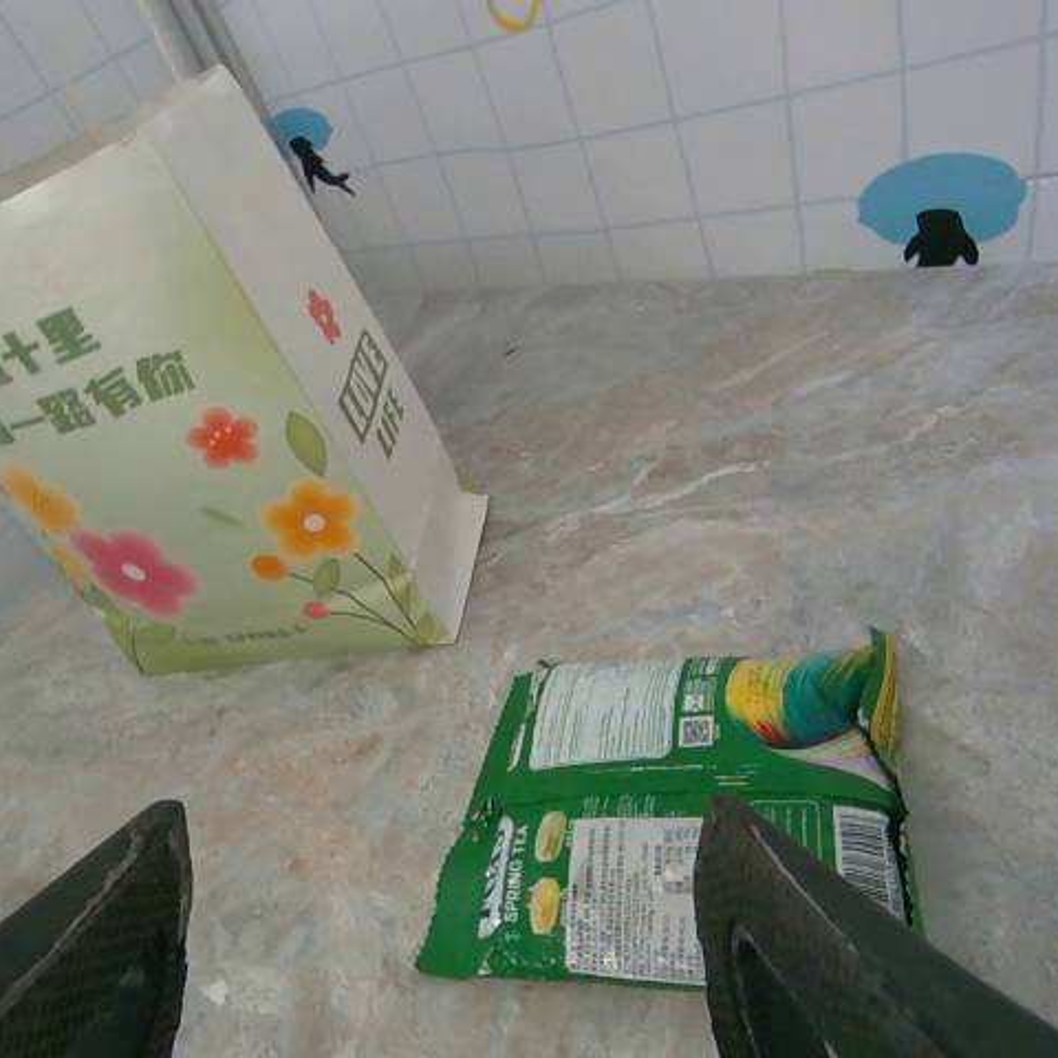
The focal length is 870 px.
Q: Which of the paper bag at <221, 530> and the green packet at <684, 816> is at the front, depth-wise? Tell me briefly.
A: The closer one is the green packet.
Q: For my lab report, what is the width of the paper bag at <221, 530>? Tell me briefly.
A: I'd put it at 19.6 cm.
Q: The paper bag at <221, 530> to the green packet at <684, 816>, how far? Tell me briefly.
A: They're about 22.6 cm apart.
